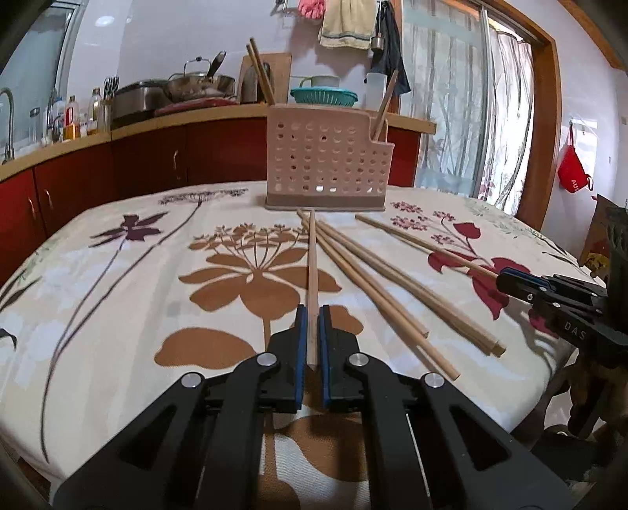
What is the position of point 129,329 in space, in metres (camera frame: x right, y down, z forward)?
(-0.124, 0.051, 0.122)

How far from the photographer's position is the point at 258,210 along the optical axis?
32.7 centimetres

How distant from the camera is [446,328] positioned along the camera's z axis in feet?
0.48

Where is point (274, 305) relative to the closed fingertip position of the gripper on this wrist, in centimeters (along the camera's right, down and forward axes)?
(-2.6, 0.0, 3.1)

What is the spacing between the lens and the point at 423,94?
113.7 cm

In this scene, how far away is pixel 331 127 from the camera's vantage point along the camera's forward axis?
0.922 feet

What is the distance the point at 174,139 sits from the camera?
618 mm

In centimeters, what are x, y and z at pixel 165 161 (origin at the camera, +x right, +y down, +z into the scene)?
(-49.0, -30.5, 65.1)

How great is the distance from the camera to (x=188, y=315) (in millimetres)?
143

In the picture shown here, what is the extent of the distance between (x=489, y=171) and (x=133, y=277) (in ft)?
6.13

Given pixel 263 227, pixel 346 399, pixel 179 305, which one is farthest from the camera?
pixel 263 227

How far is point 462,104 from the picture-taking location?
1123mm

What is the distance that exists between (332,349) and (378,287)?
0.323 feet

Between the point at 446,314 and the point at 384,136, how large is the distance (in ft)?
0.97

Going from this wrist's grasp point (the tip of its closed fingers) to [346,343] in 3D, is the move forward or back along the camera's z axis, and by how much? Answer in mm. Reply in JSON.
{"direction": "back", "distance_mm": 37}

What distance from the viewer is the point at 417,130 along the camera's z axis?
0.59 m

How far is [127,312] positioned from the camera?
135mm

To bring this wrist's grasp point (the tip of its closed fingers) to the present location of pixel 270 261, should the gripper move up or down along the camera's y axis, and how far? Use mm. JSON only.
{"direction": "up", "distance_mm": 27}

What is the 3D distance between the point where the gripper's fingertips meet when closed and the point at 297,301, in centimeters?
3.8

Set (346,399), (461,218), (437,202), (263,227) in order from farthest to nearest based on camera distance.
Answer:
(437,202)
(461,218)
(263,227)
(346,399)

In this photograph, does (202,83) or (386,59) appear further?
(386,59)

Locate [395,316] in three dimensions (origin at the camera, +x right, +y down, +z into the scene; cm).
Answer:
(5.5, 4.2, 15.0)

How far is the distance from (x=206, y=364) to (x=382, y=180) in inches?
12.75

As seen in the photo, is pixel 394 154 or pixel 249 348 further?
pixel 394 154

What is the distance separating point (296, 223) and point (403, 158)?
526mm

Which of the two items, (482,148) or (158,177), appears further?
(482,148)

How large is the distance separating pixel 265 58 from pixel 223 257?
1.20 m
